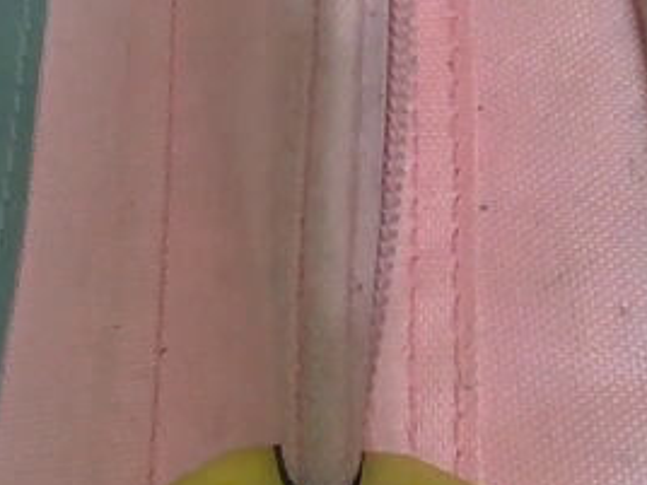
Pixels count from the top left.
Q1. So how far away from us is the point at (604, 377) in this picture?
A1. 11.8 cm

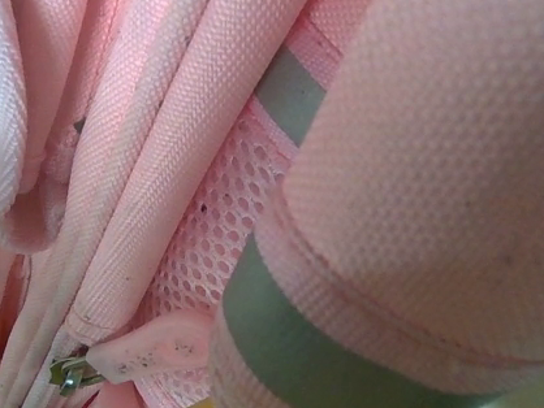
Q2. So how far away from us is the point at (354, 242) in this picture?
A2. 5.1 cm

